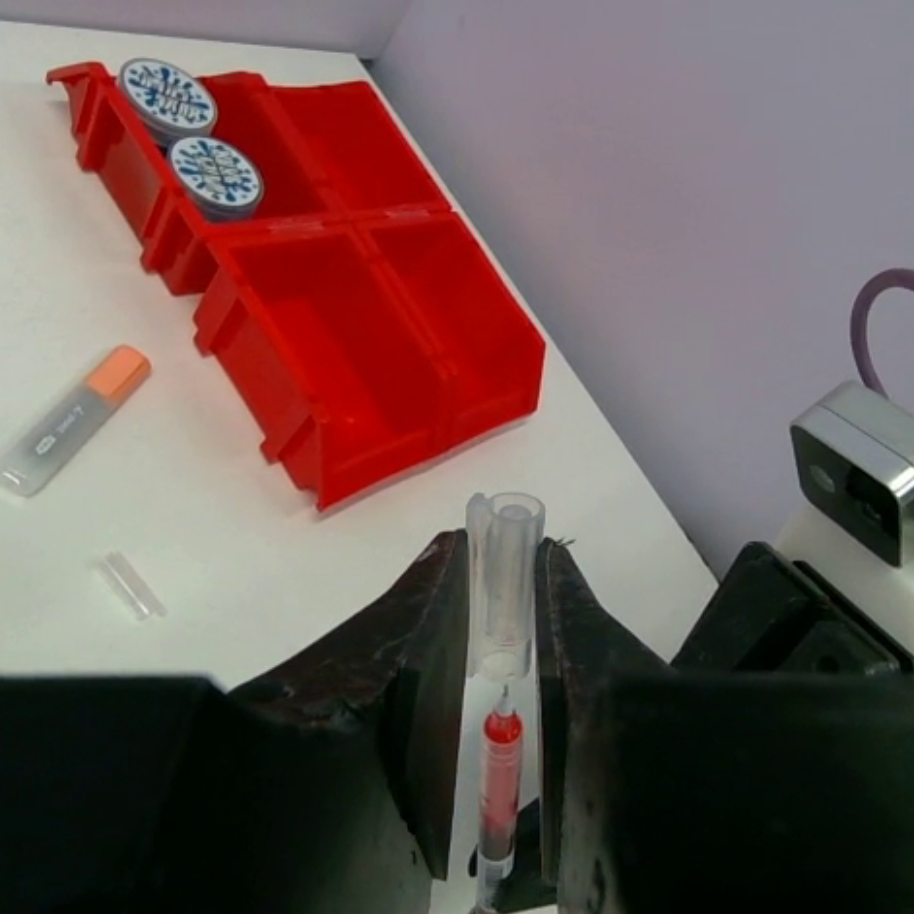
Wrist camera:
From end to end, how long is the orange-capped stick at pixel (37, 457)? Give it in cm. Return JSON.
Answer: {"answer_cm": 11.2}
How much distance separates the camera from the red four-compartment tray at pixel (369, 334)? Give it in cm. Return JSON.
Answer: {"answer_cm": 57.6}
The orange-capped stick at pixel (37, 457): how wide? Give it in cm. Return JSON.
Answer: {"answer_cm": 2.5}
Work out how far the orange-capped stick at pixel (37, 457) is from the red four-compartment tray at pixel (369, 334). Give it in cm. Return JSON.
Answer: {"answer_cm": 23.9}
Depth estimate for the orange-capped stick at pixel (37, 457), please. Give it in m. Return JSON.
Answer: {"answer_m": 0.416}
